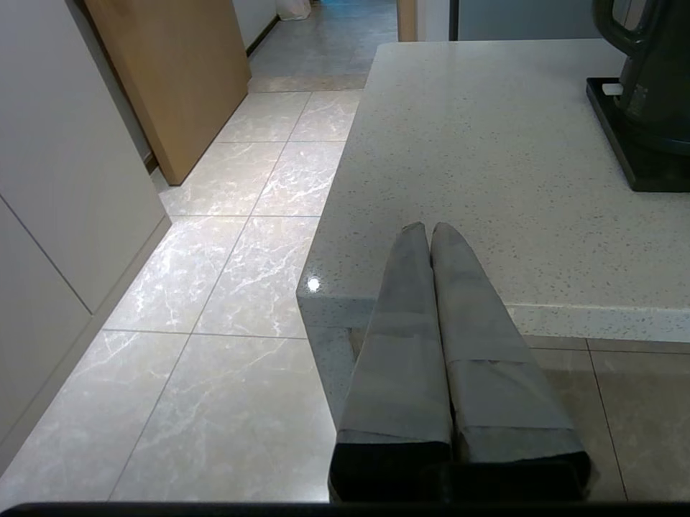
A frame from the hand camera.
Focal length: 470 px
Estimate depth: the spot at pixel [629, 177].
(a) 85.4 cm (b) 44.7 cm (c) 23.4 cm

(b) 44.7 cm

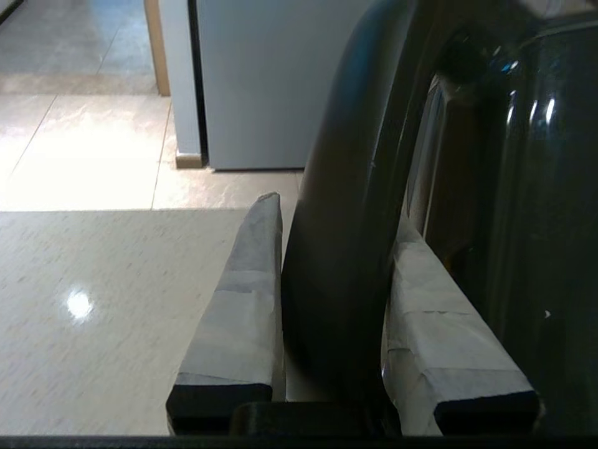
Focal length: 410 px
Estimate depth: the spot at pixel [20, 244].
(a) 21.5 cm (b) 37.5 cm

(b) 37.5 cm

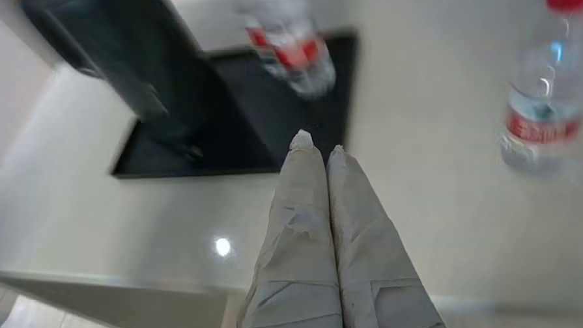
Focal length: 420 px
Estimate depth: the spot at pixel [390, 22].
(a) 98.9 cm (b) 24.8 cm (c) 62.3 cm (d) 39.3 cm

(c) 62.3 cm

